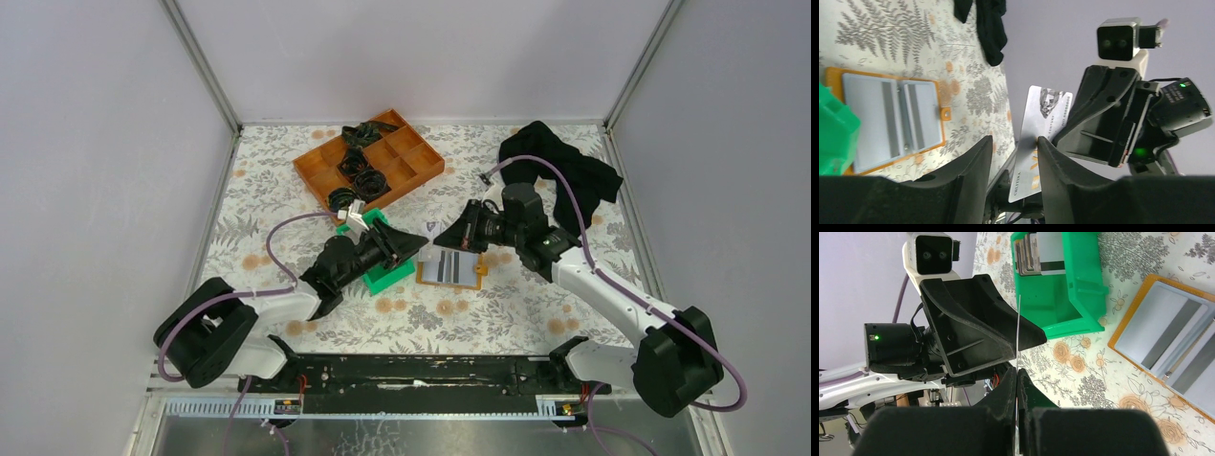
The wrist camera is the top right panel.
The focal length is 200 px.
Q: What distance is the silver card at column 1044, row 114 from the robot's fingertips? Reply in plain English.
A: Looks like 1 inch.
